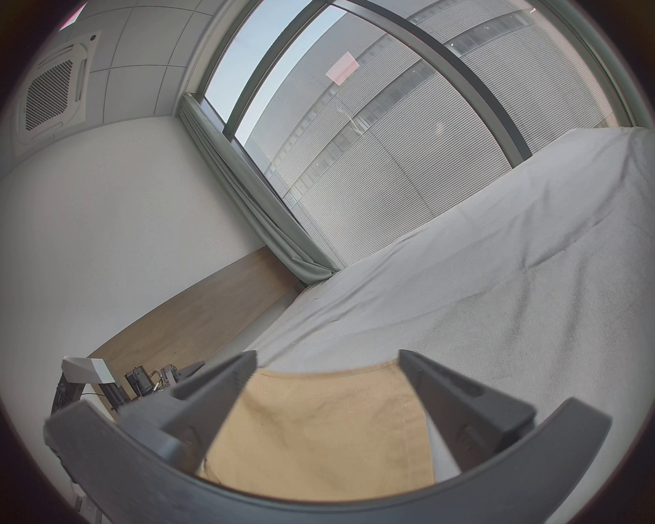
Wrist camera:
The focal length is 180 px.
1. Give the 3D distance separating point (478, 208) and point (210, 358). No need to be exact. Tell me briefly.
I'd say 1368 millimetres.
2. Depth estimate for point (308, 313), please. No need to be exact. Tell me briefly.
I'd estimate 749 millimetres.
3. Report the point-to-point distance between point (460, 356) and point (242, 250). No need to be exact. Tell me briefly.
roughly 1381 millimetres
4. How much is the distance from point (216, 168) to point (328, 117)? No need to be exact. Tell me briefly.
It comes to 1026 millimetres.
5. Say whether point (216, 168) sits closer to the lens than point (478, 208) does. True or false?
false
